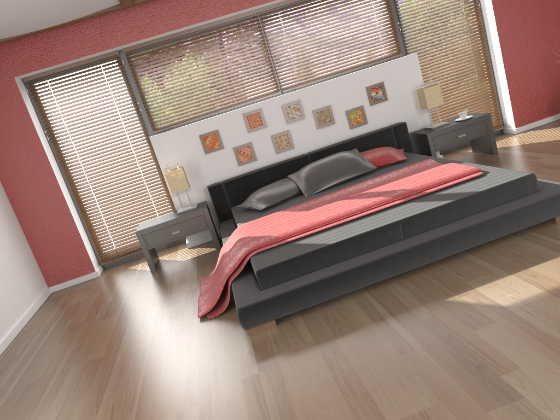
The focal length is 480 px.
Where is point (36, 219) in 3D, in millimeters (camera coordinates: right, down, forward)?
(-2441, 90, 4859)

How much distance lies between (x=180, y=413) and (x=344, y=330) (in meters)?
0.89

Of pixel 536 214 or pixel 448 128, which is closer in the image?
pixel 536 214

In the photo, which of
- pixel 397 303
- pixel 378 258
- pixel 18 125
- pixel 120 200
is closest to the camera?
pixel 397 303

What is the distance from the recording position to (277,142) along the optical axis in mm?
5018

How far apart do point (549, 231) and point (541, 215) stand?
4.2 inches

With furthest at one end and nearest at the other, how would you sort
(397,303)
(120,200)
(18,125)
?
1. (120,200)
2. (18,125)
3. (397,303)

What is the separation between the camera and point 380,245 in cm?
293

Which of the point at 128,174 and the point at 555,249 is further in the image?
the point at 128,174

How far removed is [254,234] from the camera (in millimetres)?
3405

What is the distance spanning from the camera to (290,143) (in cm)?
504

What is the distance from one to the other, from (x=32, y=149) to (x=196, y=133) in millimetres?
1593

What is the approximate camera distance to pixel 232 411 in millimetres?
2126

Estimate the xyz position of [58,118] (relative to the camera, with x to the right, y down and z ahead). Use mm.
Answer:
(-2225, -916, 4877)

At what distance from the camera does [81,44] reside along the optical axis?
463 centimetres

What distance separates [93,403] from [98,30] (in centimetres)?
352

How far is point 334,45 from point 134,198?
107 inches

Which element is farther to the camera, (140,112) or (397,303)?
(140,112)

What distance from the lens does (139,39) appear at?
15.5 ft

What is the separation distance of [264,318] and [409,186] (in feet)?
4.64

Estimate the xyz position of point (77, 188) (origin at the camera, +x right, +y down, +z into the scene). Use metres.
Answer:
(-2.10, -0.22, 5.05)

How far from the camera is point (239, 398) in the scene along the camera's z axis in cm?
220

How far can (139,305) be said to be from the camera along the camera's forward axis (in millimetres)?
3820
